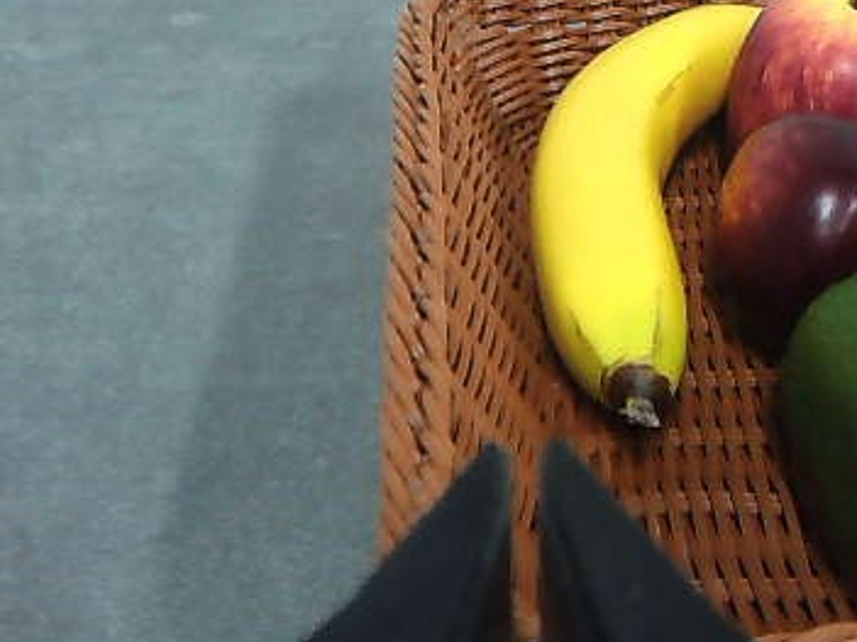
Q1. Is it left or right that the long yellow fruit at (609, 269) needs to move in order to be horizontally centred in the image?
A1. left

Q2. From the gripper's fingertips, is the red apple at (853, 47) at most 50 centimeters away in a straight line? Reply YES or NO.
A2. YES

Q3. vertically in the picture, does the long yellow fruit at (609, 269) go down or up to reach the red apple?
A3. up

